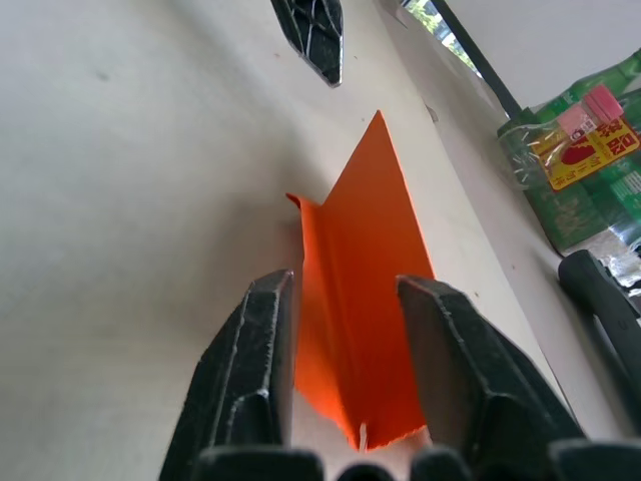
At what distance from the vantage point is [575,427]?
59 millimetres

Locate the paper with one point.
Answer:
(361, 302)

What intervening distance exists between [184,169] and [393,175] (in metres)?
0.077

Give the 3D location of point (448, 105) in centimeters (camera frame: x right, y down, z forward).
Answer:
(15.5, -16.2, 47.9)

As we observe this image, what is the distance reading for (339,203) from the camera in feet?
0.544

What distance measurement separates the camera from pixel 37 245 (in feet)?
0.309

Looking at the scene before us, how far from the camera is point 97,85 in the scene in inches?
5.35

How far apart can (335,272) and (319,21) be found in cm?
10.8

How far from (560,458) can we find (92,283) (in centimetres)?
10.1

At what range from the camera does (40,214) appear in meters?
0.098

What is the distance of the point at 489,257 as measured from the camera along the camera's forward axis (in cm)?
28.8

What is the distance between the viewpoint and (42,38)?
0.132 meters

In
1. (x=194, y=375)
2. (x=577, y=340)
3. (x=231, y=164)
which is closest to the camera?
(x=194, y=375)

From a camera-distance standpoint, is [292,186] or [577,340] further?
[577,340]

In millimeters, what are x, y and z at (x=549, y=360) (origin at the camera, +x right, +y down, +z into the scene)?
(150, 80, 256)

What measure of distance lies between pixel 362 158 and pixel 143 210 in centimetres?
8.6

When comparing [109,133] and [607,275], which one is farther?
[607,275]

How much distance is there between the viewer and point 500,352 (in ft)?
0.222
